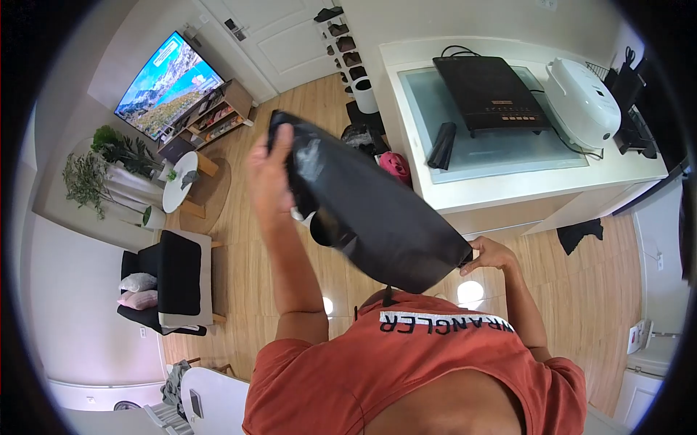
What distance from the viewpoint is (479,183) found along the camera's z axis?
45.1 centimetres

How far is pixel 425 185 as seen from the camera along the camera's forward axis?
0.50 m

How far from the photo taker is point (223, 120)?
1924 mm

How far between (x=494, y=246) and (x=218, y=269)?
6.626ft

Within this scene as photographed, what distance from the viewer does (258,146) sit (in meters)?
0.23

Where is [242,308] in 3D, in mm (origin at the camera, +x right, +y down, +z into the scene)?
(-892, 628, 1542)

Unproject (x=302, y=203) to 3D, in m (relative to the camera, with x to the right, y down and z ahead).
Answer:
(-0.065, -0.033, 0.273)

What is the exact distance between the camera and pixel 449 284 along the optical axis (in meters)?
1.20

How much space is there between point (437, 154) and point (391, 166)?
1.832 feet

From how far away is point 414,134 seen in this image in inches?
21.57

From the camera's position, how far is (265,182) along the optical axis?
226mm

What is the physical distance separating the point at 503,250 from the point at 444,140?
301 mm

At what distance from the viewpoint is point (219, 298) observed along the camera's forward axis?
166.5 centimetres

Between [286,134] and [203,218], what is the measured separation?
2210 mm

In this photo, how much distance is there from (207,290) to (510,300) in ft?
6.11

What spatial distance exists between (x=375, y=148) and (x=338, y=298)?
1.00m

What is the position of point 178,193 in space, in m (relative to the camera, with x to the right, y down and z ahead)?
(-1.649, -0.344, 1.593)

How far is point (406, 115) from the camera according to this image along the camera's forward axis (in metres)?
0.57

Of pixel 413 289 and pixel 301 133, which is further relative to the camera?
pixel 413 289
